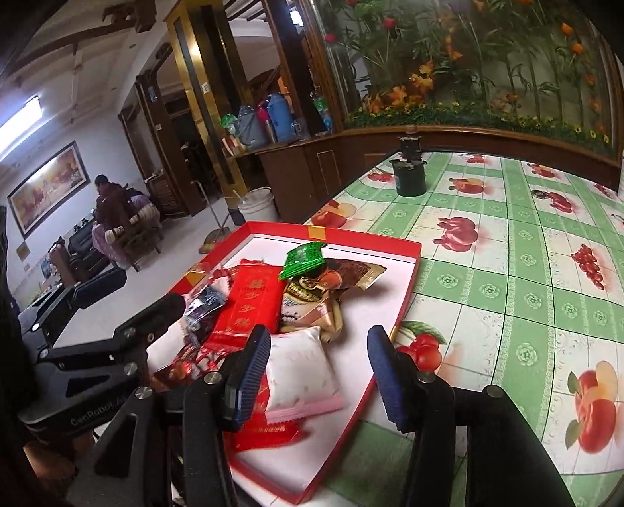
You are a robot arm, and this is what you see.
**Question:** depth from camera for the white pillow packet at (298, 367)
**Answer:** 5.9 inches

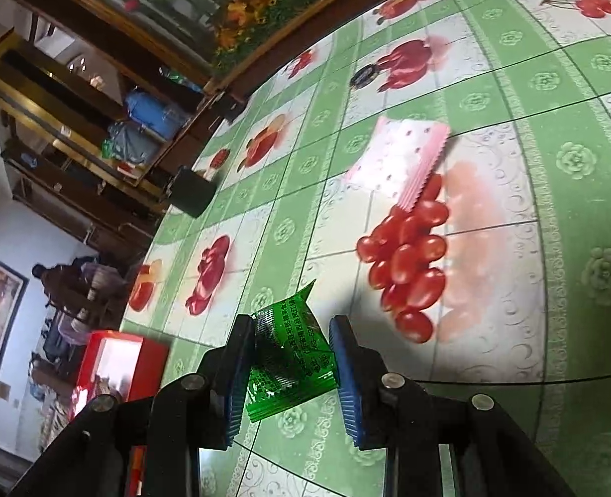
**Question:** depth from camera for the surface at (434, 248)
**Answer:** 5.4 inches

